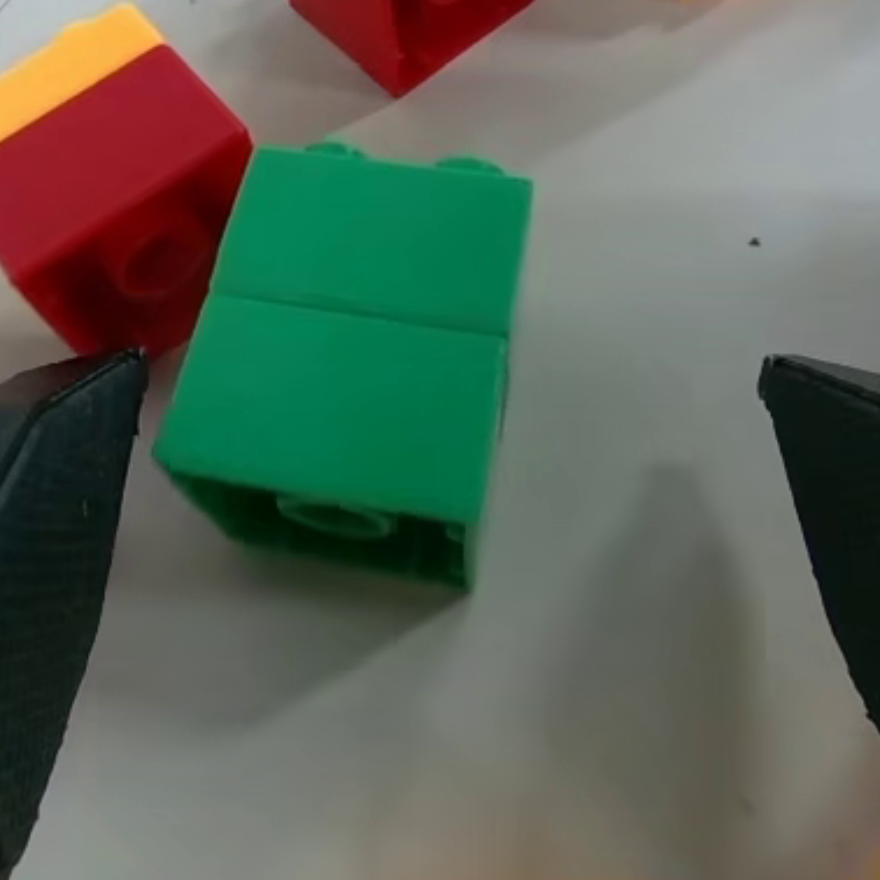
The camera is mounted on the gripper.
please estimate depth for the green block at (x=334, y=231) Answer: 3.9 inches.
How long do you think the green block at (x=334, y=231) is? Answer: 1.3 inches.
